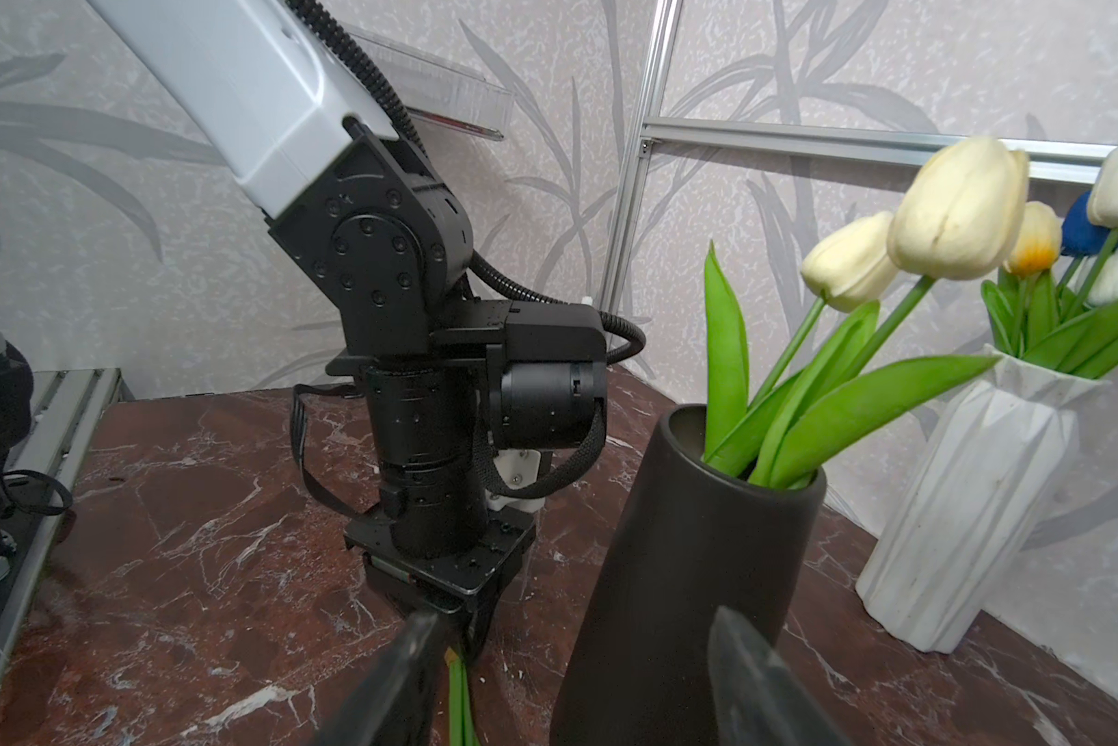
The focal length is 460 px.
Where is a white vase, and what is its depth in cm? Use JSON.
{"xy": [1000, 452], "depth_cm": 33.9}
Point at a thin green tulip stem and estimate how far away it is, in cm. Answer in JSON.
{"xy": [922, 286], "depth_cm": 17.5}
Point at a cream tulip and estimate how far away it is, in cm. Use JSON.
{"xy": [954, 232], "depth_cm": 15.3}
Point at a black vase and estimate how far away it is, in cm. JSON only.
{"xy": [708, 545], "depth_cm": 17.7}
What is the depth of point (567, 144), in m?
0.771
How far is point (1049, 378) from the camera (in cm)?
31.9
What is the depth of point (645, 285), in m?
0.863
